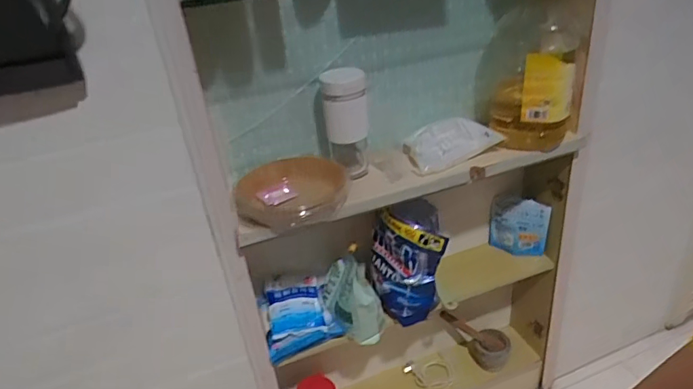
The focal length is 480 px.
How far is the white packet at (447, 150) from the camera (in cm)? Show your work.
Edge pixels: (415, 171), (499, 132)
True size ≈ 17.9 cm
Size in the image = √((499 - 415)² + (171 - 132)²) = 93 px
Distance from the camera = focal length · true size / size in the image = 480 · 17.9 / 93 = 92.4 cm
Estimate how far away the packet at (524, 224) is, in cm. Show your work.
Edge pixels: (489, 222), (549, 222)
True size ≈ 14.9 cm
Size in the image = 549 - 489 = 60 px
Distance from the camera = focal length · true size / size in the image = 480 · 14.9 / 60 = 119.2 cm
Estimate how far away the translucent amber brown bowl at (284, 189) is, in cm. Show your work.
Edge pixels: (236, 208), (349, 176)
True size ≈ 21.3 cm
Size in the image = √((349 - 236)² + (208 - 176)²) = 117 px
Distance from the camera = focal length · true size / size in the image = 480 · 21.3 / 117 = 87.4 cm
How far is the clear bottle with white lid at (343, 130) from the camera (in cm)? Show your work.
Edge pixels: (340, 67), (355, 179)
True size ≈ 21.4 cm
Size in the image = √((355 - 340)² + (179 - 67)²) = 113 px
Distance from the camera = focal length · true size / size in the image = 480 · 21.4 / 113 = 90.9 cm
